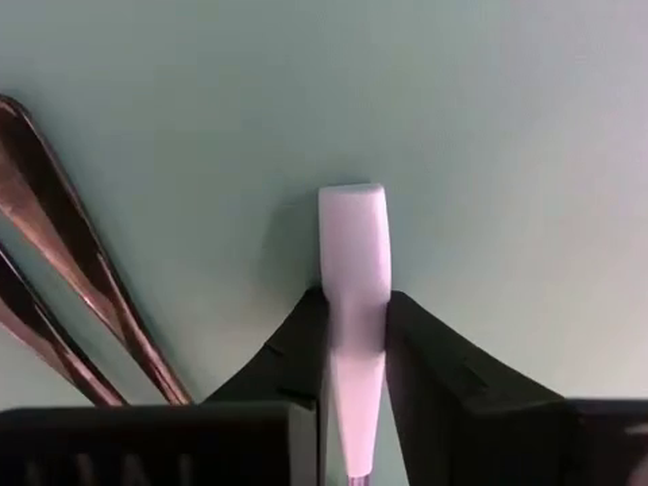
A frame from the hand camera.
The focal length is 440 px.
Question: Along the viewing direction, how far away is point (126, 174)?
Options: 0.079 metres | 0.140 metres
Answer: 0.079 metres

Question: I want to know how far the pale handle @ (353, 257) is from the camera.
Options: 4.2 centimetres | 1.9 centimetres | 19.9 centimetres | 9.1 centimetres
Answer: 9.1 centimetres

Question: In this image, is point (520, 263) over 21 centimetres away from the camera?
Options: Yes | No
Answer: No

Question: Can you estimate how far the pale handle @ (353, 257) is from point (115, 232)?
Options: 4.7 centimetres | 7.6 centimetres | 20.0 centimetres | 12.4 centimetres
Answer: 4.7 centimetres

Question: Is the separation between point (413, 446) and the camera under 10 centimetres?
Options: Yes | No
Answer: Yes

